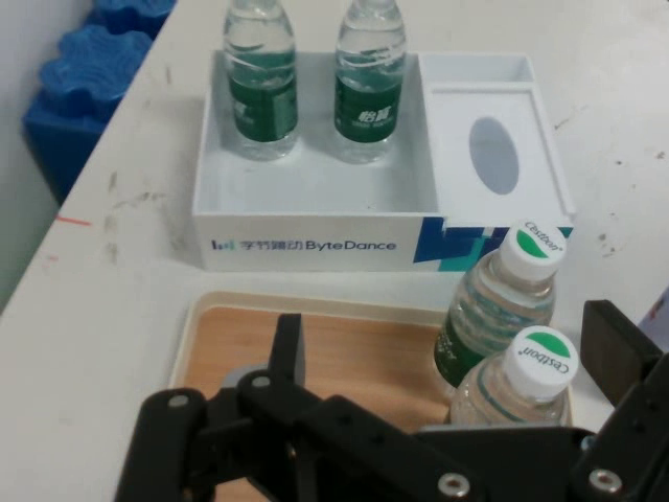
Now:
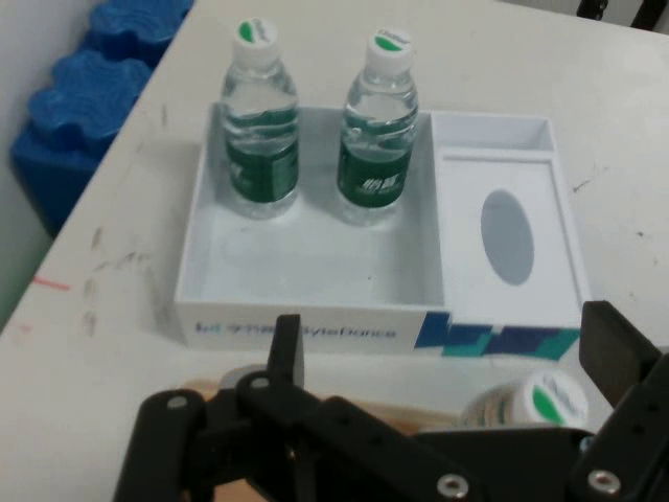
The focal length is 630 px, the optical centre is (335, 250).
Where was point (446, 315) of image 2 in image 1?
[441, 220]
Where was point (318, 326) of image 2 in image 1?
[324, 241]
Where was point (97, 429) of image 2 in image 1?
[124, 342]
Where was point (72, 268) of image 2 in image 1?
[91, 208]
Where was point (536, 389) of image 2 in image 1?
[523, 234]
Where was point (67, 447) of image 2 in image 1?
[96, 358]
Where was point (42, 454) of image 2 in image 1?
[73, 365]
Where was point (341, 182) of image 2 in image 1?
[338, 120]
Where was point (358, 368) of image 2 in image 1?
[361, 284]
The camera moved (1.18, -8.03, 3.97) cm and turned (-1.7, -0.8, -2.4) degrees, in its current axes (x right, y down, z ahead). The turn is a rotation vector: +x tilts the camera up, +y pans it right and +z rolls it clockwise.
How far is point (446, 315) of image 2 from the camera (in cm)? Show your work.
In image 1: (441, 220)
Lens distortion: small
With the camera's turn undone = (441, 220) rotated by (1.7, 0.8, 2.4) degrees = (452, 206)
Parallax in y = 206 - 315 = -109 px
Pixels from centre = 206 - 250 = -44 px
Depth = (focal length * move down - pixels from centre * move ahead) / parallax = (630 * (-8.03) - (-44) * 3.97) / (-109) = (-5058.9 - (-174.68)) / (-109) = -4884.22 / (-109) = 44.8 cm
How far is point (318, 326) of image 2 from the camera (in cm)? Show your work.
In image 1: (324, 241)
Lens distortion: small
With the camera's turn undone = (324, 241) rotated by (1.7, 0.8, 2.4) degrees = (334, 222)
Parallax in y = 222 - 326 = -104 px
Pixels from centre = 222 - 250 = -28 px
Depth = (focal length * move down - pixels from centre * move ahead) / parallax = (630 * (-8.03) - (-28) * 3.97) / (-104) = (-5058.9 - (-111.16)) / (-104) = -4947.74 / (-104) = 47.6 cm
